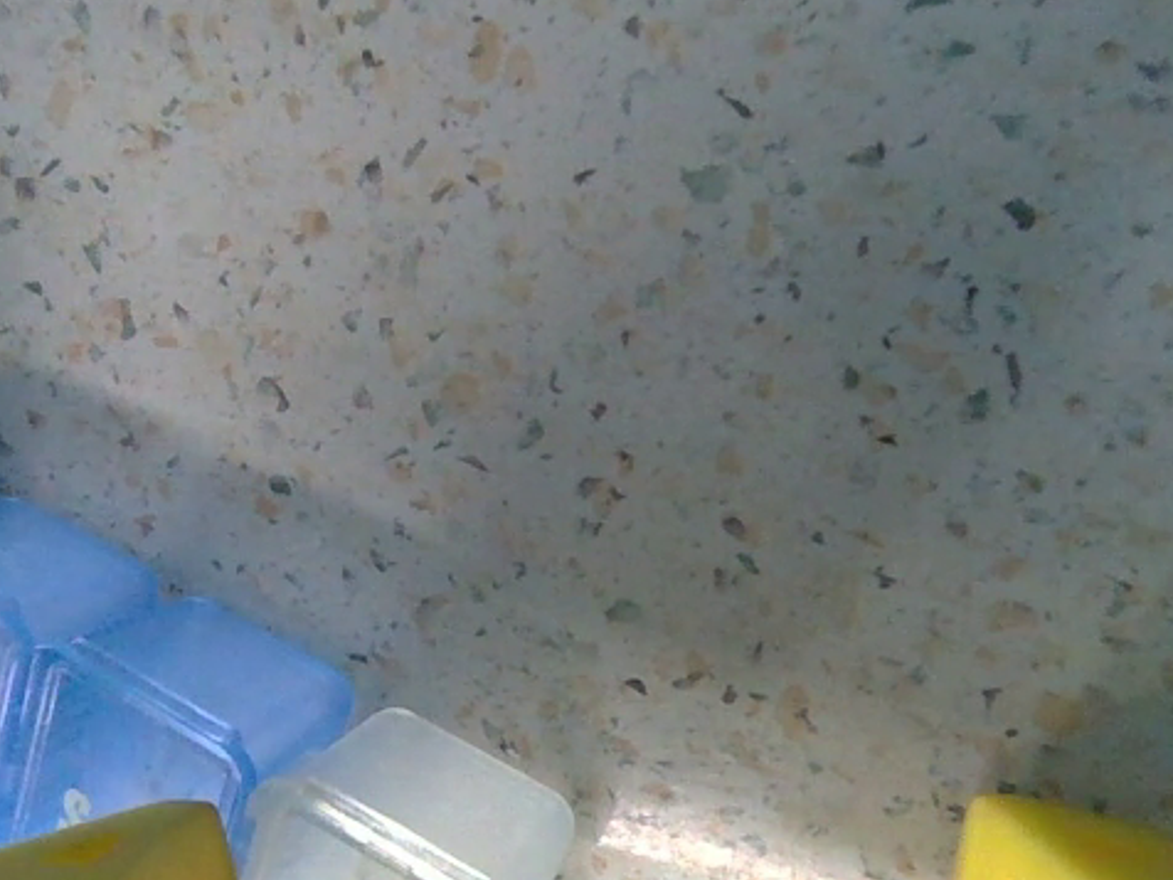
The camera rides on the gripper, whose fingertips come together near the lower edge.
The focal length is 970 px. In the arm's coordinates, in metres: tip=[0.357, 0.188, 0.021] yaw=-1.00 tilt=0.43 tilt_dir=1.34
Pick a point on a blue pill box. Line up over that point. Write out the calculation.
Blue pill box: at (186, 701)
Going straight down, the gripper lands at: (622, 792)
Offset right in the image ~ -0.040 m
Offset up in the image ~ 0.013 m
Image right, in the arm's axes = (cos(yaw), sin(yaw)) = (cos(-1.00), sin(-1.00)) = (0.540, -0.841)
Image up, in the arm's axes = (-sin(yaw), cos(yaw)) = (0.841, 0.540)
Move = offset right * image right + offset up * image up = -0.040 * (0.540, -0.841) + 0.013 * (0.841, 0.540) = (-0.011, 0.041) m
Goal = tip + move = (0.357, 0.188) + (-0.011, 0.041) = (0.346, 0.229) m
Distance to move = sqrt((-0.011)**2 + 0.041**2) = 0.042 m
Already lined up (within 0.02 m)? 0.042 >= 0.02, so no
